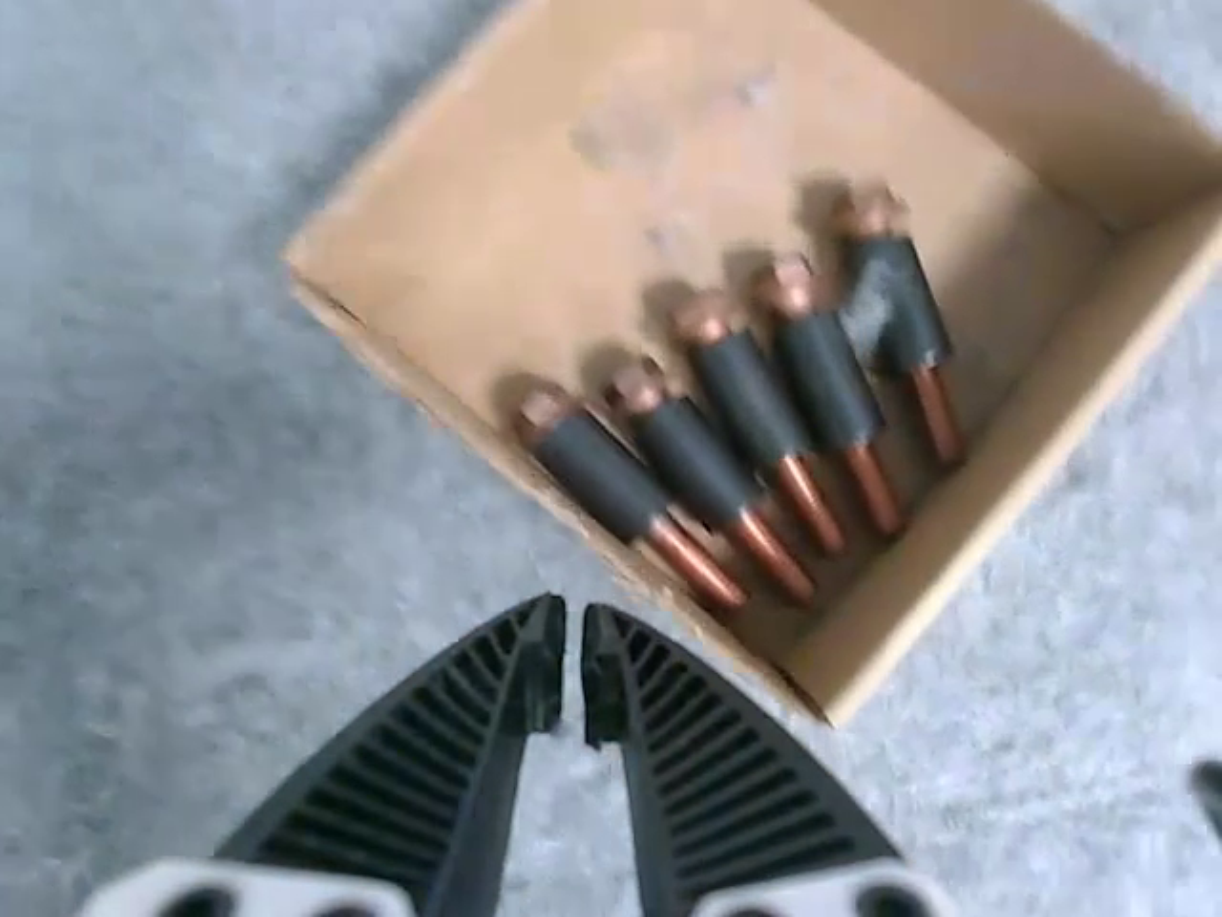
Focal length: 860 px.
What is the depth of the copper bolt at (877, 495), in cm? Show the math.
Physical size ≈ 2.5 cm
Edges: (855, 445), (895, 534)
Size in pixels = √((895 − 855)² + (534 − 445)²) = 98 px
Depth = focal length × physical size ÷ size in pixels = 860 × 2.5 ÷ 98 = 21.9 cm
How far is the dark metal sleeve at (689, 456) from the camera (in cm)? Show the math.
Physical size ≈ 3.4 cm
Edges: (652, 411), (737, 516)
Size in pixels = √((737 − 652)² + (516 − 411)²) = 135 px
Depth = focal length × physical size ÷ size in pixels = 860 × 3.4 ÷ 135 = 21.7 cm
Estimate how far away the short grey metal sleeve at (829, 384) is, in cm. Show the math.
Physical size ≈ 3.6 cm
Edges: (800, 319), (856, 445)
Size in pixels = √((856 − 800)² + (445 − 319)²) = 138 px
Depth = focal length × physical size ÷ size in pixels = 860 × 3.6 ÷ 138 = 22.4 cm
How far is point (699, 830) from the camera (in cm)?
8.5
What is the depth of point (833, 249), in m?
0.239
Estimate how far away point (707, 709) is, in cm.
10.3
